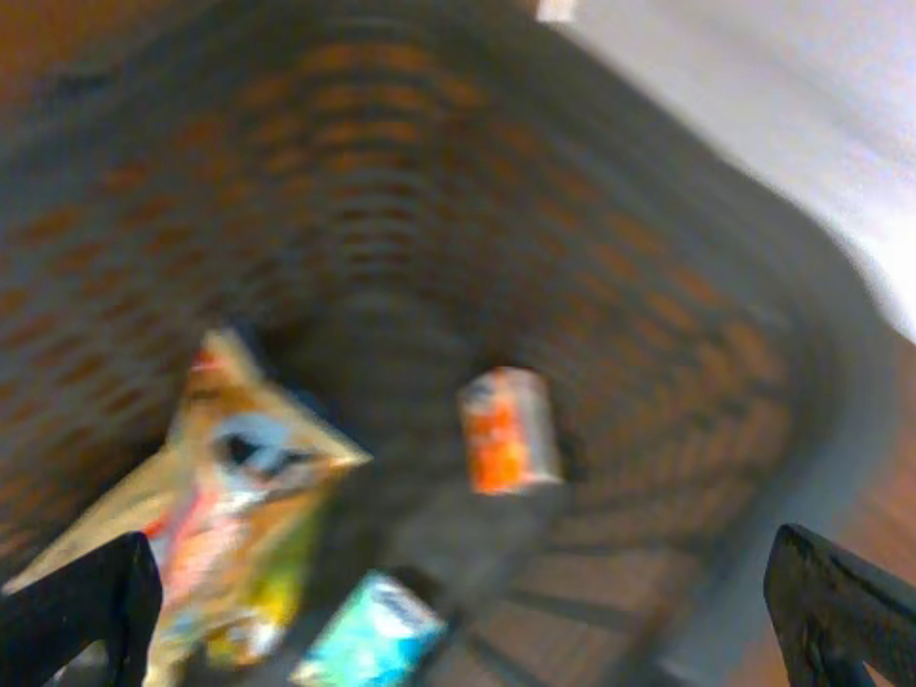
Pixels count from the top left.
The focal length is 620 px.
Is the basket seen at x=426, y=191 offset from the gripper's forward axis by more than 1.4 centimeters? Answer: Yes.
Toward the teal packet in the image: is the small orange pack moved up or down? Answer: down
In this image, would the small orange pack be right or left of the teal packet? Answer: right
